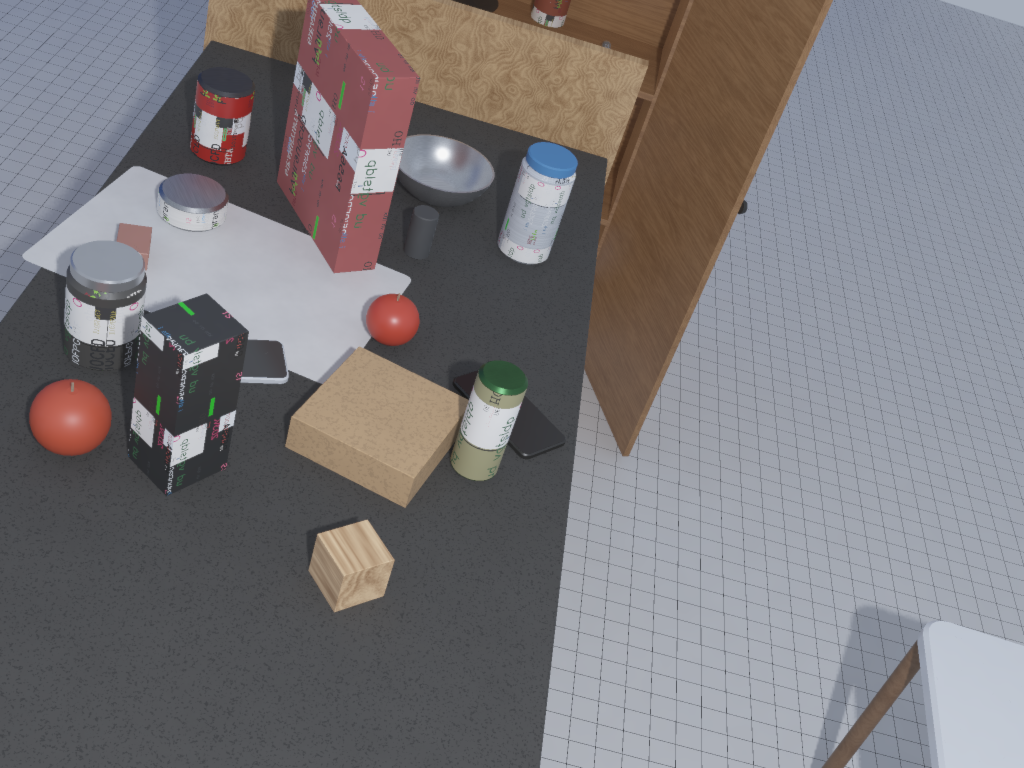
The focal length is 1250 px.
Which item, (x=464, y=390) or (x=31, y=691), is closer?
(x=31, y=691)

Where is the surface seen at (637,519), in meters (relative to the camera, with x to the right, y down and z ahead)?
(0.254, 0.274, 2.538)

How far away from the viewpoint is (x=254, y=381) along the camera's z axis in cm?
137.4

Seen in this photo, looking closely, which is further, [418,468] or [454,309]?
[454,309]

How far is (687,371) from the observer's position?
2969mm

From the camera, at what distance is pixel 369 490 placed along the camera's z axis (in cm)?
130.1

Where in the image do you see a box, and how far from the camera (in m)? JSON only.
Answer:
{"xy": [345, 131], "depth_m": 1.482}

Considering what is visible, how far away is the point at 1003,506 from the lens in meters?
2.896

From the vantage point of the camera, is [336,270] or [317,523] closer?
[317,523]

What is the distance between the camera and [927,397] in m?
3.156

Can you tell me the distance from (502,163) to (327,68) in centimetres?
43.9

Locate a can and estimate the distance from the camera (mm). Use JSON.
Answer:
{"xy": [488, 420], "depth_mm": 1293}

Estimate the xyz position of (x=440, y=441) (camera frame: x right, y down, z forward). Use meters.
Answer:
(-0.075, 0.060, 1.319)

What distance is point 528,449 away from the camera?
4.600 ft

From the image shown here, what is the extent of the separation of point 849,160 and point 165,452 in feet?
10.922

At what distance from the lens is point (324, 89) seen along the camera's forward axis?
1.517 m

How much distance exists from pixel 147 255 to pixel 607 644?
1.182 meters

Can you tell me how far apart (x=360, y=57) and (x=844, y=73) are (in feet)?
11.837

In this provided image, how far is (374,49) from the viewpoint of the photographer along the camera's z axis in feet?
4.750
